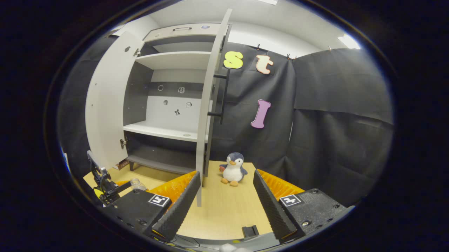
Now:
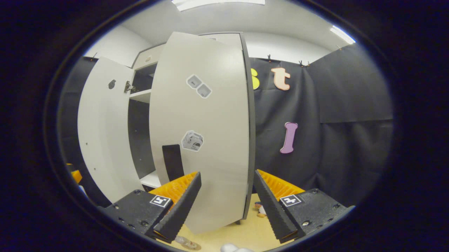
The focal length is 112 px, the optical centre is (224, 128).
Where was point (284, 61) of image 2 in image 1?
[272, 51]
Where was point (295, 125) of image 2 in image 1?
[268, 104]
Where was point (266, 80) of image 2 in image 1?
[250, 63]
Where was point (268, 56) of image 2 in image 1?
[258, 45]
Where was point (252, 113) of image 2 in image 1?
[219, 73]
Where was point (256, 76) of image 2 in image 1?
[241, 58]
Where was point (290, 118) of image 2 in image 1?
[265, 97]
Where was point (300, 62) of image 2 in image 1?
[288, 55]
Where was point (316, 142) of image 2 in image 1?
[288, 124]
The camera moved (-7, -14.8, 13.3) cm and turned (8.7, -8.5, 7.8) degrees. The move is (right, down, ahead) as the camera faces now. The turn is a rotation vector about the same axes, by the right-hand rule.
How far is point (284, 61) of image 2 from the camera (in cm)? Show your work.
Match in image 1: (272, 51)
Lens distortion: too large to triangulate
Depth ≈ 86.7 cm
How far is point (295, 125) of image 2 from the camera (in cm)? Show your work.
Match in image 1: (268, 104)
Lens distortion: too large to triangulate
Depth ≈ 84.3 cm
